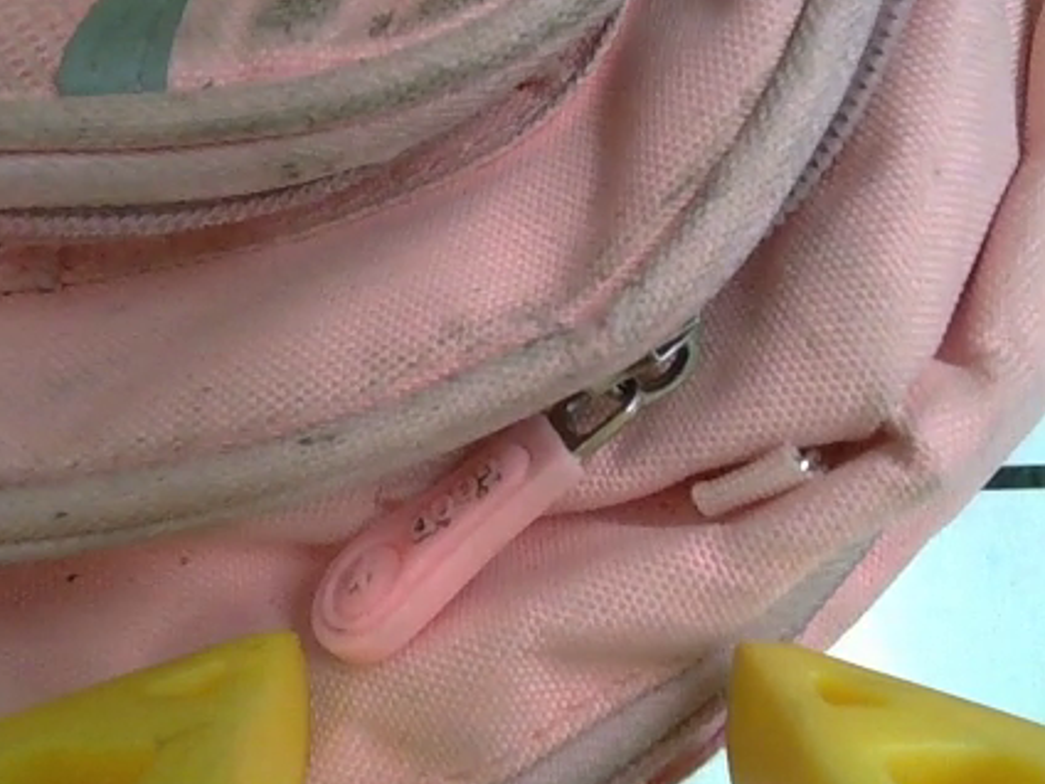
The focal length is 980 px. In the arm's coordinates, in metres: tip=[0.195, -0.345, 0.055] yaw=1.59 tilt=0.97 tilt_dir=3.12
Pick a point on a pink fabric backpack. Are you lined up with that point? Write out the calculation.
Pink fabric backpack: at (237, 129)
Where the gripper would land if it went straight down: (517, 693)
Offset right in the picture ~ -0.025 m
Offset up in the picture ~ 0.038 m
Picture right, in the arm's axes = (cos(yaw), sin(yaw)) = (cos(1.59), sin(1.59)) = (-0.019, 1.000)
Picture up, in the arm's axes = (-sin(yaw), cos(yaw)) = (-1.000, -0.019)
Move = offset right * picture right + offset up * picture up = -0.025 * (-0.019, 1.000) + 0.038 * (-1.000, -0.019) = (-0.038, -0.026) m
New position = tip + move = (0.195, -0.345) + (-0.038, -0.026) = (0.157, -0.371) m
Length of the move = sqrt((-0.038)**2 + (-0.026)**2) = 0.046 m
Lined up (within 0.02 m)? 0.046 >= 0.02, so no
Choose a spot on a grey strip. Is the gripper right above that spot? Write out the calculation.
Grey strip: at (121, 48)
Where the gripper would land if it went straight down: (517, 693)
Offset right in the picture ~ -0.035 m
Offset up in the picture ~ 0.046 m
Picture right, in the arm's axes = (cos(yaw), sin(yaw)) = (cos(1.59), sin(1.59)) = (-0.019, 1.000)
Picture up, in the arm's axes = (-sin(yaw), cos(yaw)) = (-1.000, -0.019)
Move = offset right * picture right + offset up * picture up = -0.035 * (-0.019, 1.000) + 0.046 * (-1.000, -0.019) = (-0.045, -0.036) m
New position = tip + move = (0.195, -0.345) + (-0.045, -0.036) = (0.150, -0.381) m
Length of the move = sqrt((-0.045)**2 + (-0.036)**2) = 0.058 m
Lined up (within 0.02 m)? 0.058 >= 0.02, so no
